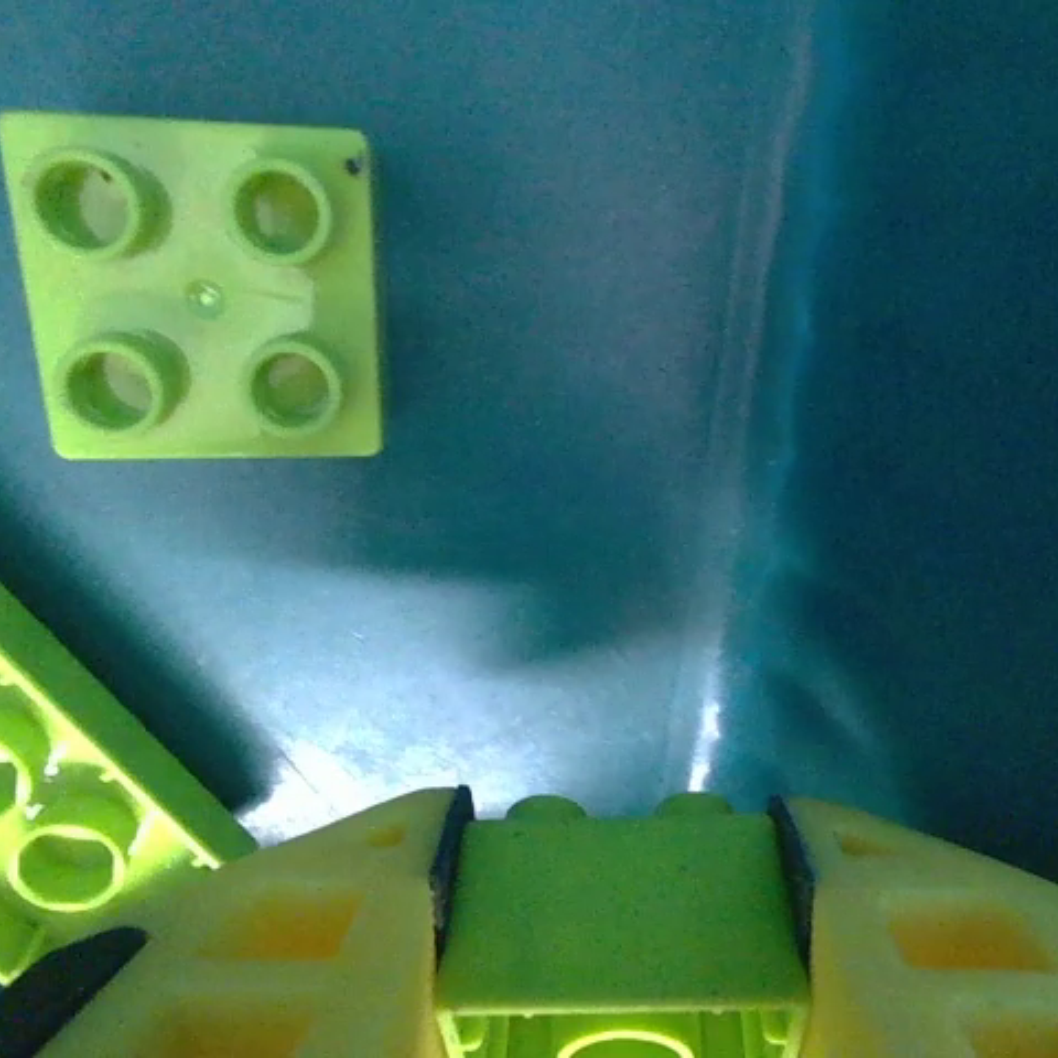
Q: Looking at the light green lego seen at <199, 252>, how wide is it (millimetres)? Answer in a sentence.
A: It measures about 32 millimetres.
